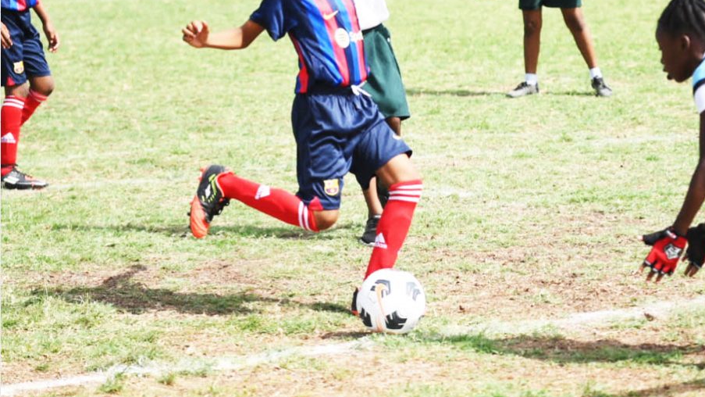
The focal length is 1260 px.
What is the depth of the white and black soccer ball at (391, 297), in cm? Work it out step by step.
Edges: (356, 301), (426, 301)
Actual span ~ 28.1 cm
Span in pixels = 426 - 356 = 70 px
Distance from the camera = focal length * actual span / span in pixels = 1260 * 28.1 / 70 = 505.8 cm
